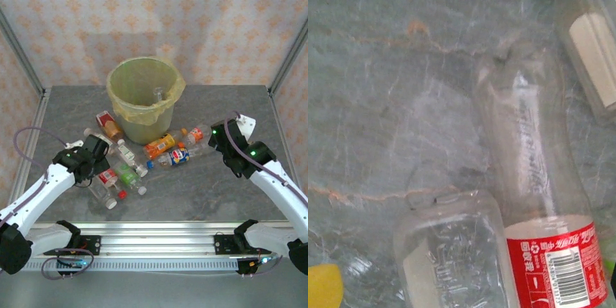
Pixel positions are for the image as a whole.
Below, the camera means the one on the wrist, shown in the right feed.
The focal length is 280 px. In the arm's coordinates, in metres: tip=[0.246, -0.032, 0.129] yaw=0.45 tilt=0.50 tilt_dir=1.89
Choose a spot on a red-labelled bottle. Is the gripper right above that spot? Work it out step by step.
Red-labelled bottle: pixel (553, 269)
Spot straight below the gripper: (467, 226)
Offset right in the picture ≈ 0.048 m
Offset up in the picture ≈ -0.021 m
Picture right, in the arm's axes = (cos(yaw), sin(yaw)) = (cos(0.45), sin(0.45)) = (0.900, 0.435)
Picture up, in the arm's axes = (-sin(yaw), cos(yaw)) = (-0.435, 0.900)
Move = offset right · picture right + offset up · picture up = 0.048 · (0.900, 0.435) + (-0.021) · (-0.435, 0.900) = (0.052, 0.002) m
Target = tip + move = (0.246, -0.032) + (0.052, 0.002) = (0.298, -0.030) m
Distance to move = √(0.052² + 0.002²) = 0.052 m
Lined up (within 0.02 m)? 0.052 ≥ 0.02, so no
